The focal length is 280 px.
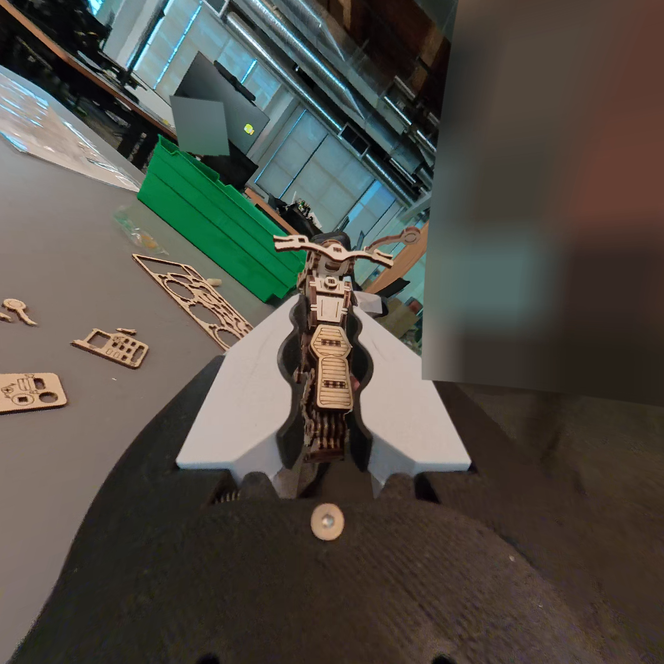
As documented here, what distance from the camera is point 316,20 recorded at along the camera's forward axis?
11.586ft

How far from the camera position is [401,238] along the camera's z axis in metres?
0.153

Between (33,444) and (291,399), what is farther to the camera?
(33,444)

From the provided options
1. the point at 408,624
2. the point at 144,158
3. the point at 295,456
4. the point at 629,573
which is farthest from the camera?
the point at 144,158

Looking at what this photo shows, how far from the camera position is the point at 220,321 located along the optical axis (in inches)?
12.93

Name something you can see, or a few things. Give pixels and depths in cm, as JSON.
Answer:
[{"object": "printed paper sheet", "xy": [43, 136], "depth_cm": 38.1}, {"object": "handlebars", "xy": [330, 249], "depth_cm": 14.4}, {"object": "punched-out wooden sheet", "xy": [194, 298], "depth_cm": 32.4}, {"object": "small plastic bag", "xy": [140, 233], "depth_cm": 34.3}, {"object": "green bin", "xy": [215, 212], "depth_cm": 44.8}, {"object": "wooden motorcycle model", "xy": [332, 362], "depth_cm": 12.3}]

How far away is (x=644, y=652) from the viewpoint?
0.102 m

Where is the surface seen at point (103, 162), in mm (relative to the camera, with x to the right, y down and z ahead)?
(-389, -289, 474)

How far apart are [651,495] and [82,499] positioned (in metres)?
0.261

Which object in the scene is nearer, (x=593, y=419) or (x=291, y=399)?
(x=291, y=399)

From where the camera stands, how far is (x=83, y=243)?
26.3cm

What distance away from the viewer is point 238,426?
0.236ft

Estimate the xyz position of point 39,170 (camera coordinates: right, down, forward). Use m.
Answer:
(-0.325, -0.180, 0.310)

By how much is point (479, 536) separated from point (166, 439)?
0.230ft

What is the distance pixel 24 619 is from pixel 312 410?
0.112 metres

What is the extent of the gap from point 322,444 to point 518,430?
0.172 m

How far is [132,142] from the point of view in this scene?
95.36 inches

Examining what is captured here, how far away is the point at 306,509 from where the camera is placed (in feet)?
0.169
